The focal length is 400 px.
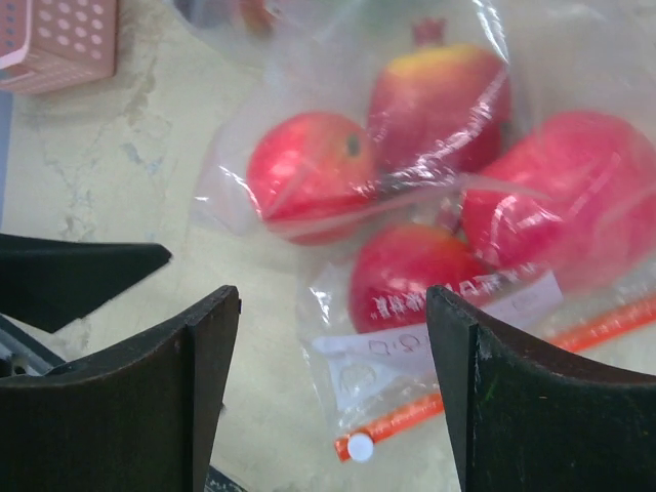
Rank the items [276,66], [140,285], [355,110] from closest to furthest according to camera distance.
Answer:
[355,110]
[276,66]
[140,285]

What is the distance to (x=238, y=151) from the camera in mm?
334

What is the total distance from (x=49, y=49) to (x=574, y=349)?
0.479 m

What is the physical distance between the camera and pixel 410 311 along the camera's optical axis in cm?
19.1

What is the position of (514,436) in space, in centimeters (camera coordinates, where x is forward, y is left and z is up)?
(7.8, -3.5, -3.6)

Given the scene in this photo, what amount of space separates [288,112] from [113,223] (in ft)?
0.808

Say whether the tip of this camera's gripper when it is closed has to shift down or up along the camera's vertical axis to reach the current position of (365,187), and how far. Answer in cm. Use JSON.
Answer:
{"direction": "up", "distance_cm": 4.9}

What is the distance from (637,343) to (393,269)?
0.421 feet

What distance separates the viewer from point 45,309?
0.652 feet

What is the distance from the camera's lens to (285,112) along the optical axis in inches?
12.17

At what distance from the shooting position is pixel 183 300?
14.60 inches

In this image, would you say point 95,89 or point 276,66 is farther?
point 95,89

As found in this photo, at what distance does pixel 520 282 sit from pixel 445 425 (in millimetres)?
120

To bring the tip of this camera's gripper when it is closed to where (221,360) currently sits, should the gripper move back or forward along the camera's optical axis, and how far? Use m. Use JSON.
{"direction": "back", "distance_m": 0.022}

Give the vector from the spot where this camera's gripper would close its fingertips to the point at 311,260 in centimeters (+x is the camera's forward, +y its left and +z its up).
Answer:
(14.9, 1.6, 0.9)

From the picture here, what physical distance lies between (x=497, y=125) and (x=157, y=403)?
174 mm

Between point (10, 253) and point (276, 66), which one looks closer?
point (10, 253)

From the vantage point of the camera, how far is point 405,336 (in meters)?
0.198

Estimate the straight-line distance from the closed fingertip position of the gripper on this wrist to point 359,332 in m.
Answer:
0.069

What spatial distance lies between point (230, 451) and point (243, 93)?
303 millimetres

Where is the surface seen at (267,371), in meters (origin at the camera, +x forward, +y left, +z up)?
(0.321, 0.054, -0.096)

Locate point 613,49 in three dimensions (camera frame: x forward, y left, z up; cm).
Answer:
(20.3, -14.2, 10.3)

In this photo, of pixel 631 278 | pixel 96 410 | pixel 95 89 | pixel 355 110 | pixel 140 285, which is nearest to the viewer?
pixel 96 410

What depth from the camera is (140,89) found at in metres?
0.401

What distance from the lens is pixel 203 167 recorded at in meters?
0.355

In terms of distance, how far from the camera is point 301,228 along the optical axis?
23.0cm

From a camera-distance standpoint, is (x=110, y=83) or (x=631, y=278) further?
(x=110, y=83)
